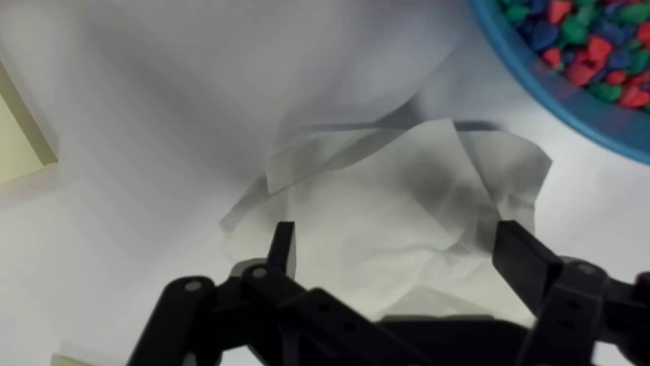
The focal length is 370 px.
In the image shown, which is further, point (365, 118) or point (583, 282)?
point (365, 118)

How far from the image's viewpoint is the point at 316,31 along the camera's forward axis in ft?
0.503

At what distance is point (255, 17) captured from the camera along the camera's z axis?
0.503 ft

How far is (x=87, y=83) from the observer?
168 millimetres

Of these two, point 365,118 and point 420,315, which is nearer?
point 365,118

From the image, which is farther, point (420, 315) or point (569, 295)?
point (420, 315)

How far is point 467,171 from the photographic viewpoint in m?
0.161

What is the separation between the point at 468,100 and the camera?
159 mm

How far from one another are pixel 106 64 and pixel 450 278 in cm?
18.7

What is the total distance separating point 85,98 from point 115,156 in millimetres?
29

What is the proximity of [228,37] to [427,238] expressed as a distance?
0.125 meters

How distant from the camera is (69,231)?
0.195m

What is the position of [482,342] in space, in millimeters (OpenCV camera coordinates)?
(37, 37, 88)

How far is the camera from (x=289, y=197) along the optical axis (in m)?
0.176

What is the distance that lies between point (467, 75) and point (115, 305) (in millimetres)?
217

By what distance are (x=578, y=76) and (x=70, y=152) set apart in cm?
21.0

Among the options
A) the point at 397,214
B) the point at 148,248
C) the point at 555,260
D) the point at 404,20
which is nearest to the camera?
the point at 555,260

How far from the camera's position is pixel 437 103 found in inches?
6.30

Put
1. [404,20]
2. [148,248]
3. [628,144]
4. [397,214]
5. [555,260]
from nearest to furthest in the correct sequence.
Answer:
[628,144] < [555,260] < [404,20] < [397,214] < [148,248]

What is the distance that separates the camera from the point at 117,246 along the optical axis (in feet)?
0.643

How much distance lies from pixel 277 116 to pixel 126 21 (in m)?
0.074

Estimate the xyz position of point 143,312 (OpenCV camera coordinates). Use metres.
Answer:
(-0.103, 0.071, 0.210)

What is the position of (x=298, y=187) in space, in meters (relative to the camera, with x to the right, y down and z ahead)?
(-0.013, 0.001, 0.175)
